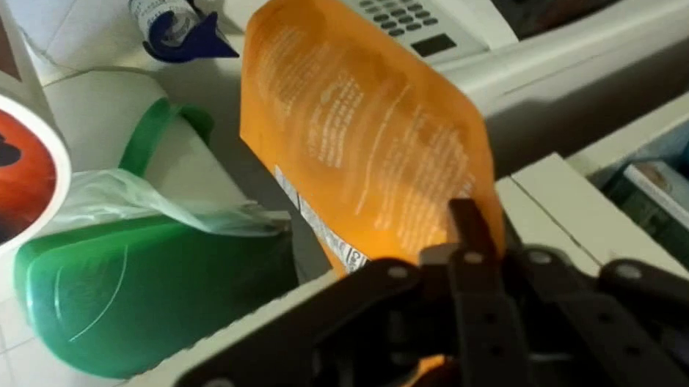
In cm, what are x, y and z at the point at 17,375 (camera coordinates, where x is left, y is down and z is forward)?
(37.7, 21.0, 65.1)

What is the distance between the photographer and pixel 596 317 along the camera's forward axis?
0.096 metres

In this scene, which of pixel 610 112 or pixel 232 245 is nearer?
pixel 232 245

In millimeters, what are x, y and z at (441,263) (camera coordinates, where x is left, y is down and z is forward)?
(-24, 17, 133)

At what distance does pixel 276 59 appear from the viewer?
21.1 centimetres

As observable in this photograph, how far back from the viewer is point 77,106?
1.599 ft

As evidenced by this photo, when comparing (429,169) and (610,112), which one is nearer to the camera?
(429,169)

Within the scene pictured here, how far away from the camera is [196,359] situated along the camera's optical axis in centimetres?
29.5

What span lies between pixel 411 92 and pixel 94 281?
0.323m

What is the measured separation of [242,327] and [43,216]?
129 millimetres

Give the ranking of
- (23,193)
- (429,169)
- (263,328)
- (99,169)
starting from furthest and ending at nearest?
1. (99,169)
2. (23,193)
3. (429,169)
4. (263,328)

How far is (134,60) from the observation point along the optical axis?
0.544 meters

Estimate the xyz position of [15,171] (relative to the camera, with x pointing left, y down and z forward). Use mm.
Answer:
(168, -12, 286)

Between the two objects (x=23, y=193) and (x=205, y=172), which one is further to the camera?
(x=205, y=172)

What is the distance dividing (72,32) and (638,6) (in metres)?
0.539

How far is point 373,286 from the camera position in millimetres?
114

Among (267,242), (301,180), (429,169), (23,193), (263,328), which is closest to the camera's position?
(263,328)

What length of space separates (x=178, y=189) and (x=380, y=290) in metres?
0.335

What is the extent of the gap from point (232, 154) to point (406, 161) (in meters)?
0.564

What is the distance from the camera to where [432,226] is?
0.568 ft

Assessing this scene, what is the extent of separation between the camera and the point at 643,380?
78 mm

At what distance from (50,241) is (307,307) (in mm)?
336

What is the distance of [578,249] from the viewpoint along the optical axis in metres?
0.350
